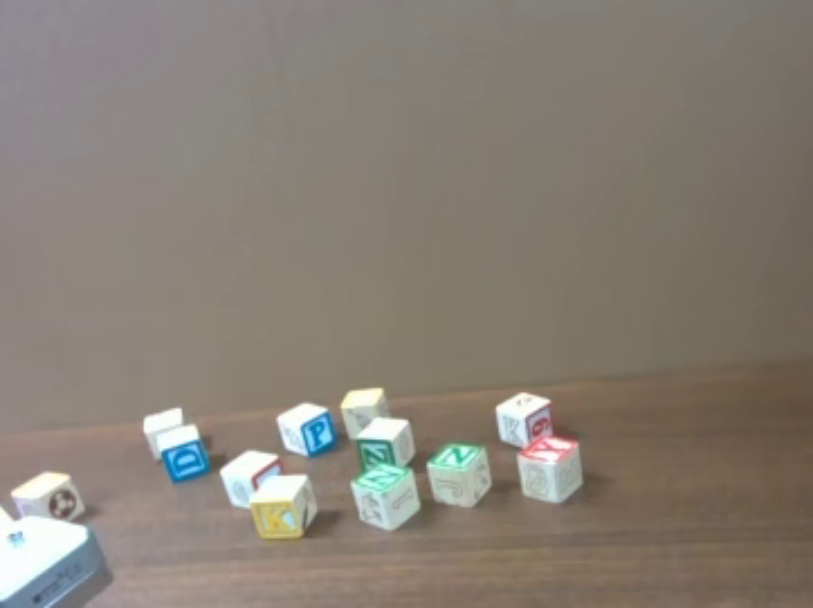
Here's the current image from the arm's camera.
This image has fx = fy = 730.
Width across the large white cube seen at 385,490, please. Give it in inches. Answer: Looks like 1.6 inches.
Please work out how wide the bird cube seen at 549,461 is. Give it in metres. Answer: roughly 0.039 metres
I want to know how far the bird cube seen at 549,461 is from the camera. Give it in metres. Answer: I'd estimate 0.459 metres.
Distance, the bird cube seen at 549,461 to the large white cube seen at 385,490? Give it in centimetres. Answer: Somewhere around 10.4 centimetres.
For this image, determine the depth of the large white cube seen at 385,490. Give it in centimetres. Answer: Maybe 45.7 centimetres.
